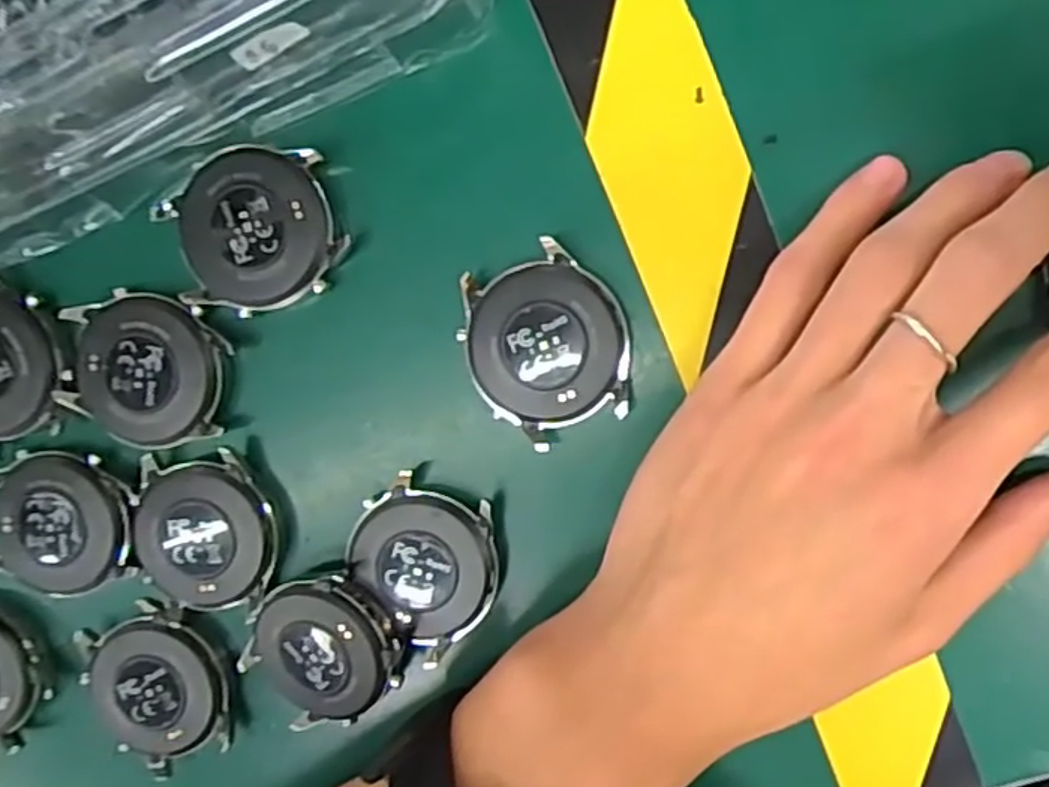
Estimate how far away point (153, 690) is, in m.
0.279
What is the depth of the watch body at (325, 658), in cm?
27.3
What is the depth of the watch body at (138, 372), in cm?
26.8
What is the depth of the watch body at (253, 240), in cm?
25.6
